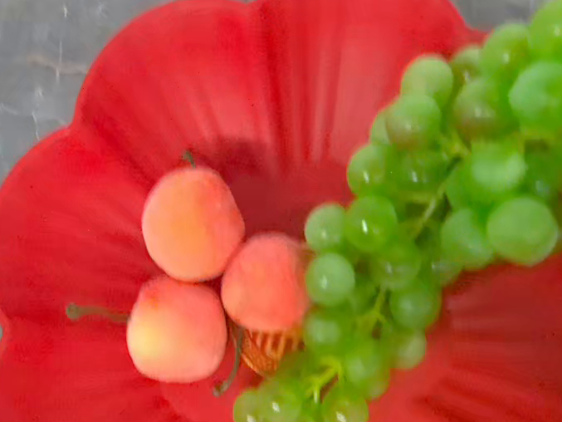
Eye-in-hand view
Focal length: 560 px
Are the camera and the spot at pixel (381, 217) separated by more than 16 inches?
No
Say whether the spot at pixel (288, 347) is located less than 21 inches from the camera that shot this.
Yes
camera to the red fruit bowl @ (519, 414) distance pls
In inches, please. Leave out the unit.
8.3
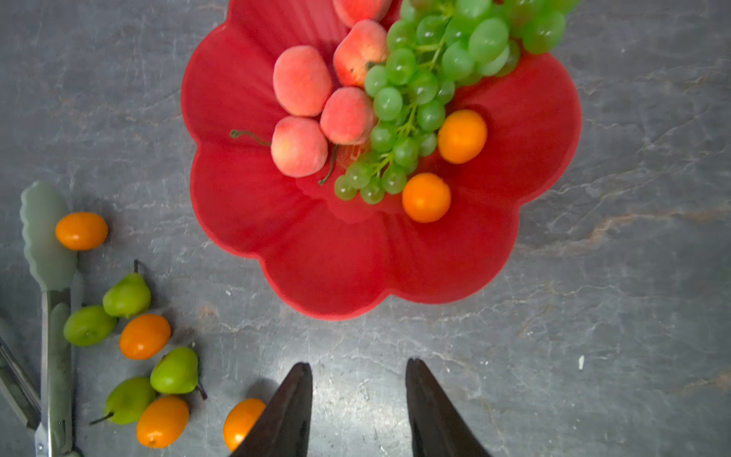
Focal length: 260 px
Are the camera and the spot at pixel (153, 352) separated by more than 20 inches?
No
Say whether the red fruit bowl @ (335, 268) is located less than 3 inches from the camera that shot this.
No
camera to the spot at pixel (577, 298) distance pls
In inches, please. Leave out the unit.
7.2
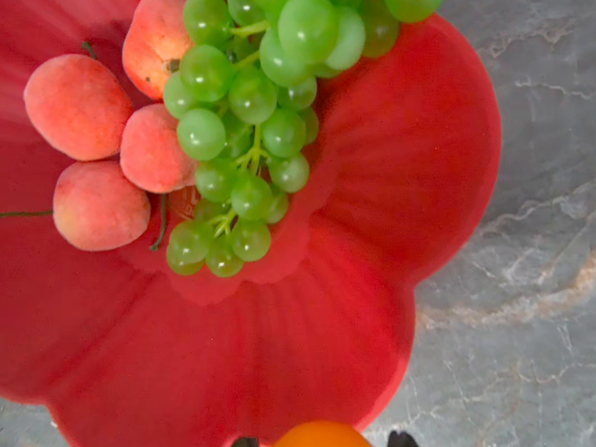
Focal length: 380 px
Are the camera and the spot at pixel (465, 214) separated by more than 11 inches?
No
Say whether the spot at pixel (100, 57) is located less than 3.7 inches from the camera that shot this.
No
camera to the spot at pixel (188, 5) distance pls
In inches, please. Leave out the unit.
6.0
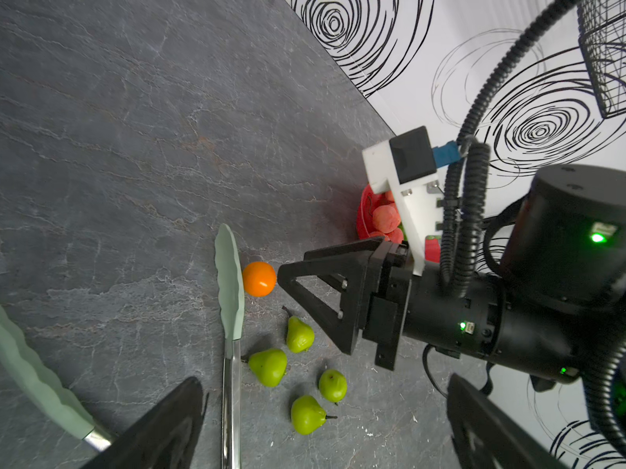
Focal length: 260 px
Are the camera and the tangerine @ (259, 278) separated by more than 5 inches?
Yes
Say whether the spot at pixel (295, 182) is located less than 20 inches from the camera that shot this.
Yes
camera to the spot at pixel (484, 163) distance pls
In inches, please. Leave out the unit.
4.8
